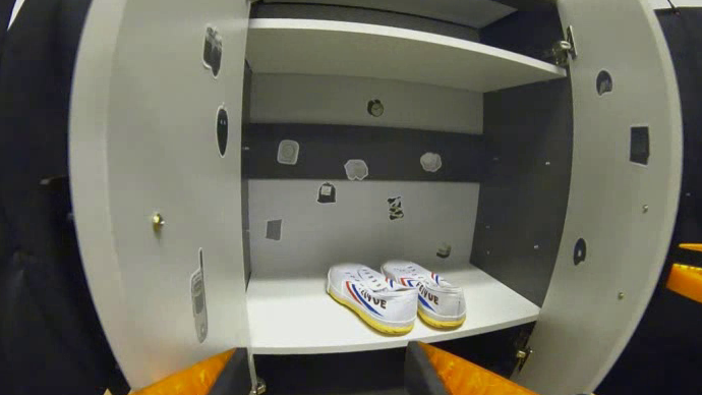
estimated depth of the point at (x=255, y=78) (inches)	20.7
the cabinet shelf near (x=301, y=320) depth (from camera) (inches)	17.1
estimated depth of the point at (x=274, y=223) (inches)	22.9
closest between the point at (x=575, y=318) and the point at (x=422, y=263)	point at (x=575, y=318)
